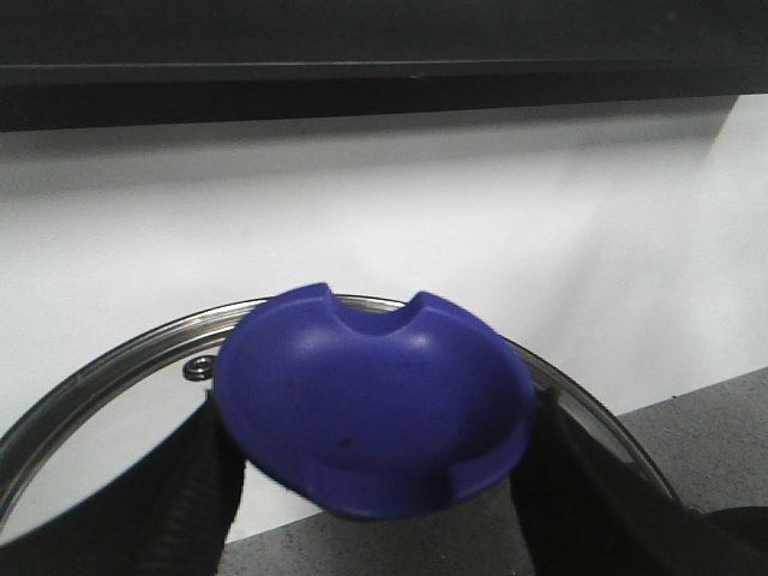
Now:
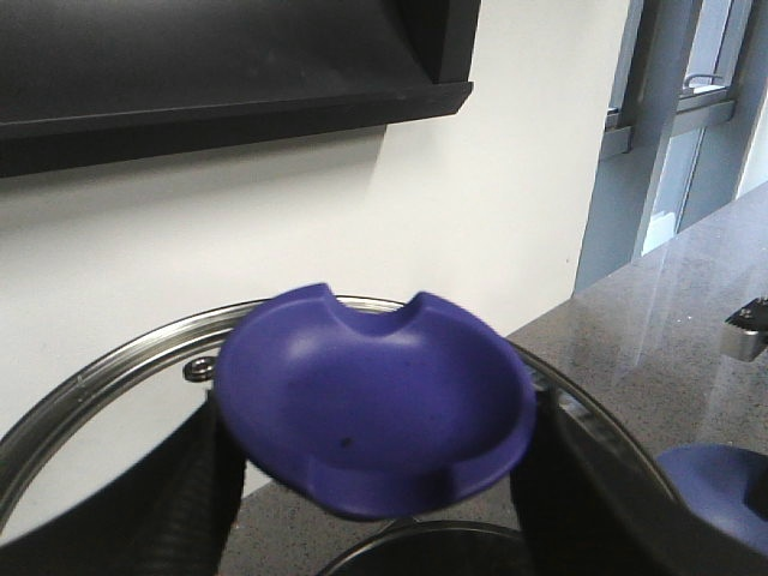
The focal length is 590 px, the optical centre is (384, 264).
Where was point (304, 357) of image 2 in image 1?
moved
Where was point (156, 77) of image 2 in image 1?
[578, 29]
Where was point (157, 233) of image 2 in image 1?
[511, 183]
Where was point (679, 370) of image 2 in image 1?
out of view
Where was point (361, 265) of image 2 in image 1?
[675, 245]
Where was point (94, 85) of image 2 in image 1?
[532, 34]
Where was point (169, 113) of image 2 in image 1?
[587, 63]
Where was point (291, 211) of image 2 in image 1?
[624, 178]
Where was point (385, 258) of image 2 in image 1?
[700, 242]
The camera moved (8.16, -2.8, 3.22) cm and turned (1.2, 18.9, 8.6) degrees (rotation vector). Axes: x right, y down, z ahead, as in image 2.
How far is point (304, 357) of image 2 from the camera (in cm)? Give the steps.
In image 1: it moved, so can't triangulate
Estimated depth ≈ 12.2 cm
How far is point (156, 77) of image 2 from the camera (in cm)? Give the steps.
In image 1: (578, 29)
Lens distortion: small
With the camera's turn undone = (578, 29) rotated by (-1.2, -18.9, -8.6) degrees = (343, 42)
Parallax in x = 343 - 156 = 187 px
Pixels from centre = 343 - 384 = -41 px
Depth = (focal length · move right - pixels from centre · move ahead) / parallax = (590 · 8.16 - (-41) · 3.22) / 187 = (4814.4 - (-132.02)) / 187 = 4946.42 / 187 = 26.5 cm
